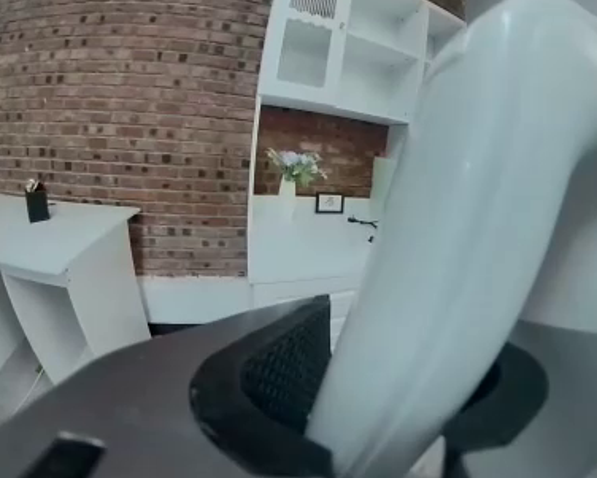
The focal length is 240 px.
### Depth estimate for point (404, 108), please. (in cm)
In this image, the depth of point (404, 108) is roughly 96.8 centimetres.

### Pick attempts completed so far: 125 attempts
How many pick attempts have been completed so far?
125 pick attempts have been completed so far.

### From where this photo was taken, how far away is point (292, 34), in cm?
The depth of point (292, 34) is 70.3 centimetres.

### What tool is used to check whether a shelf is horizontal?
A spirit level

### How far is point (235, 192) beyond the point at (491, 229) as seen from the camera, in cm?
The distance from the camera to point (235, 192) exceeds that to the point at (491, 229) by 120.2 centimetres.

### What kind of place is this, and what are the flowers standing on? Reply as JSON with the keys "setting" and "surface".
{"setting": "indoor room", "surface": "white cabinet counter"}

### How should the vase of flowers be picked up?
Grip the vase gently around its body and keep it upright so the flowers don't fall out.

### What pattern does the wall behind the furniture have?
Rows of bricks

